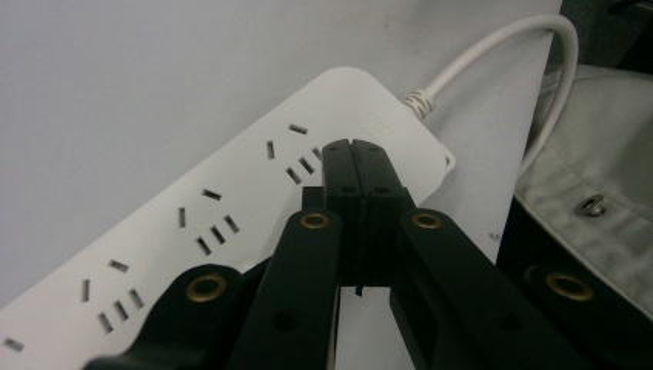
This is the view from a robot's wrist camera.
Is the power strip at (x=233, y=202) or the point at (x=308, y=196) the nearer one? -> point at (x=308, y=196)
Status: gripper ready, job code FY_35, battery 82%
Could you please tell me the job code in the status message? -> The job code is FY_35.
Depth comparison between the point at (x=367, y=355) and the point at (x=567, y=211): which is farther? -> point at (x=567, y=211)
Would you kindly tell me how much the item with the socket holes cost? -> Sorry, the photo can't tell me that.
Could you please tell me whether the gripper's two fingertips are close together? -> Yes, the two fingertips are close together.
Depth of the point at (x=76, y=238) from the viewer in meters? -> 0.158
Which one's further back, the point at (x=445, y=94) or the point at (x=191, y=176)? -> point at (x=445, y=94)
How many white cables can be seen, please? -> Just one white cable.
